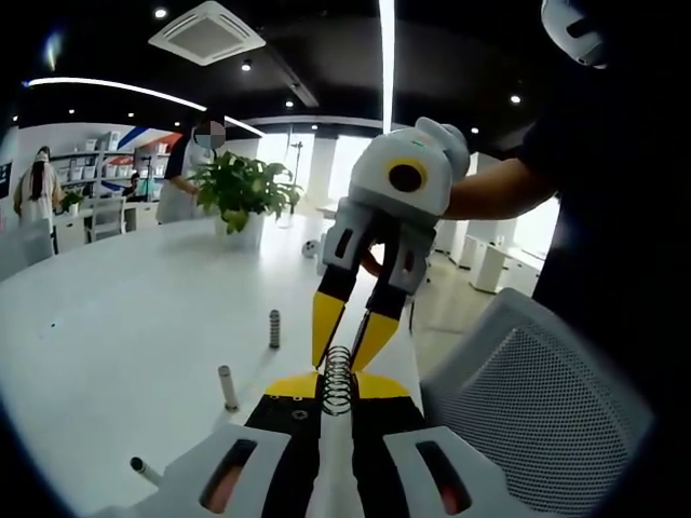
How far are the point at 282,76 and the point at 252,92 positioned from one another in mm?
1038

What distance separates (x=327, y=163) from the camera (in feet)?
15.726

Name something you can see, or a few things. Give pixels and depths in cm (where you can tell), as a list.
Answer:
- potted plant (243,183): 62.4 cm
- bare pin (228,386): 17.1 cm
- grey mesh chair (529,400)
- spring (337,372)

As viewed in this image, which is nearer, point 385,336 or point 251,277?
point 385,336

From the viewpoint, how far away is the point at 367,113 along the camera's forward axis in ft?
13.246

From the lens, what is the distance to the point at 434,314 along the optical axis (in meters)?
2.343

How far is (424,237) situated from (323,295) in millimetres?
94

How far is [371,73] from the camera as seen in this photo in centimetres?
259.9

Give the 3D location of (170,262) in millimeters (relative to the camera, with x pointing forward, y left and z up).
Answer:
(497, 466, 14)

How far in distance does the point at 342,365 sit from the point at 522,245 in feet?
16.908

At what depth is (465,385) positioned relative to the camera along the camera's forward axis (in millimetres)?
207

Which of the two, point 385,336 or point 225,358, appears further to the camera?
point 225,358

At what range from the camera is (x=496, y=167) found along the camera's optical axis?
0.267 meters

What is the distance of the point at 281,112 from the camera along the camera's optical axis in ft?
13.778

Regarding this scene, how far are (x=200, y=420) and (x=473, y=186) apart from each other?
42.9 centimetres

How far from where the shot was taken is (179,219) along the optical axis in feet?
3.559

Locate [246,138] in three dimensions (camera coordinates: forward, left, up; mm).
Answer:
(4751, 2376, 3264)

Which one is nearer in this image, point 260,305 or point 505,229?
point 260,305
